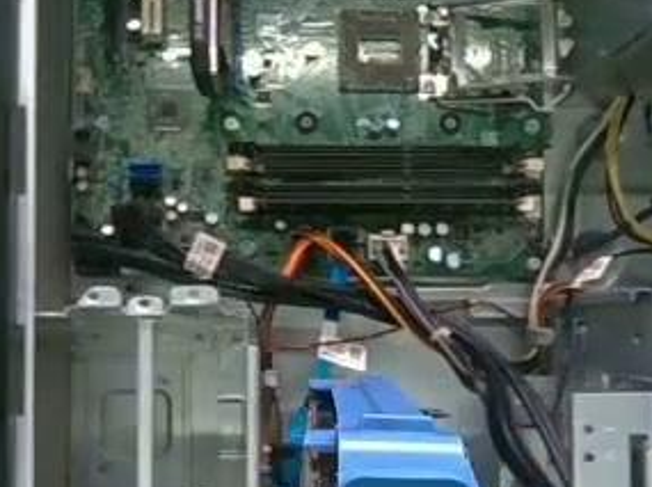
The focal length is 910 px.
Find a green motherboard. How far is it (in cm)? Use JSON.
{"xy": [369, 94], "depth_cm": 47.3}
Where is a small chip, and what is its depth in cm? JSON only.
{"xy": [207, 250], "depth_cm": 39.6}
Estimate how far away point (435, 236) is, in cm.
46.9
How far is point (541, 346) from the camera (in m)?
0.445
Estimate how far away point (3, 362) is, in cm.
30.8
